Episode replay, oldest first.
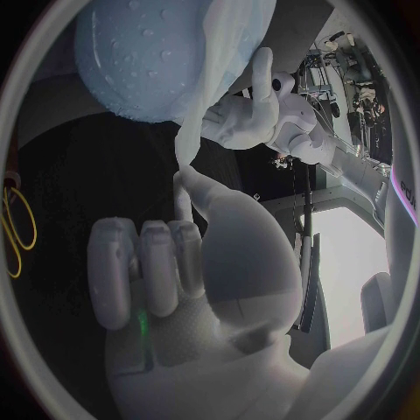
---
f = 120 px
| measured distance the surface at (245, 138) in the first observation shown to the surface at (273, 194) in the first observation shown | 9 feet |
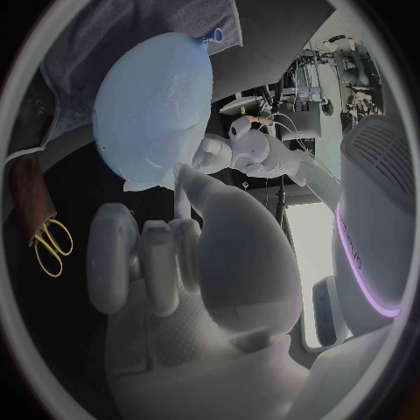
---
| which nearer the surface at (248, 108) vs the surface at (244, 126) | the surface at (244, 126) |
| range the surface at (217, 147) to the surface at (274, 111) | 2 feet |
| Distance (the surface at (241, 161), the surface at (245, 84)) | 1 foot |
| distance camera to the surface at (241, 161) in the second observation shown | 1 foot |
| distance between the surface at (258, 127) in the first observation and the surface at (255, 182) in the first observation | 9 feet |
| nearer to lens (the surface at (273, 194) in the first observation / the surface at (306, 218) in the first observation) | the surface at (306, 218) in the first observation |
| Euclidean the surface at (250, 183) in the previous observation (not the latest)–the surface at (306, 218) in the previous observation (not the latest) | 7 feet |
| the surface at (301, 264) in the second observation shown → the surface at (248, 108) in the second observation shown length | 6 feet |
